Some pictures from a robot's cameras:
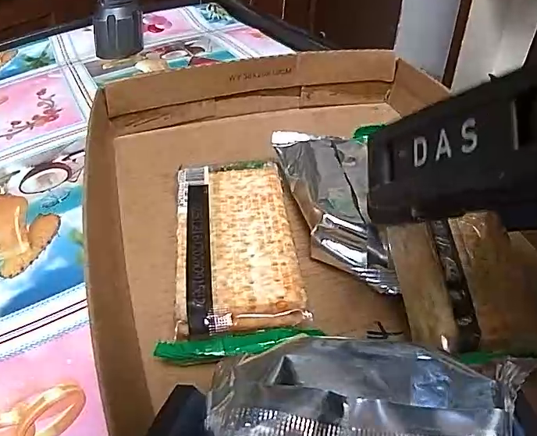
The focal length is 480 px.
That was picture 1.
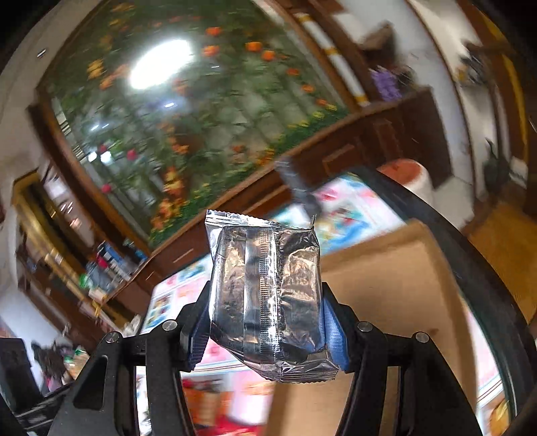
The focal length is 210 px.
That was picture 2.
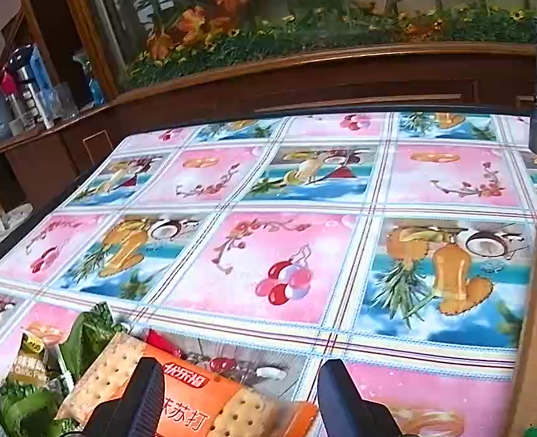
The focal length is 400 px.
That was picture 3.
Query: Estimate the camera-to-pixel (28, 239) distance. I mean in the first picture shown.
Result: Depth: 22.5 cm.
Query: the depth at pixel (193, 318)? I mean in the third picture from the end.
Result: Around 16.0 cm.
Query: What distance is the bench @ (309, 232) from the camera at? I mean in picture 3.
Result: Close to 32.8 cm.
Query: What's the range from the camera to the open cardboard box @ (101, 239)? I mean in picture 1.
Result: 18.3 cm or so.
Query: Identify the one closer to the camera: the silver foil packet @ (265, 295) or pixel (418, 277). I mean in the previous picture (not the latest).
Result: The silver foil packet @ (265, 295).
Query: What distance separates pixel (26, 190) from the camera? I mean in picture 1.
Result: Depth: 25.9 cm.
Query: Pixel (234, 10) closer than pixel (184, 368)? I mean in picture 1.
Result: no
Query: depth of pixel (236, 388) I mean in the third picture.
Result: That's 18.4 cm.
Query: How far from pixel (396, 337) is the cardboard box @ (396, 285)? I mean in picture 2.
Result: Estimated: 20.2 cm.
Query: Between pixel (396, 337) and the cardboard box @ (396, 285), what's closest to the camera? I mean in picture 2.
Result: Pixel (396, 337) is nearer the lens.
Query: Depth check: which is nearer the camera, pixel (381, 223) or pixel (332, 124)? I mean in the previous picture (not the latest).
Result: Pixel (381, 223), I think.
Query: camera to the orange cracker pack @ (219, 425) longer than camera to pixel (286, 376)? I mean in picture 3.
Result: no
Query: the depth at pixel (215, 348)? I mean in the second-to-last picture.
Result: I'd estimate 33.4 cm.
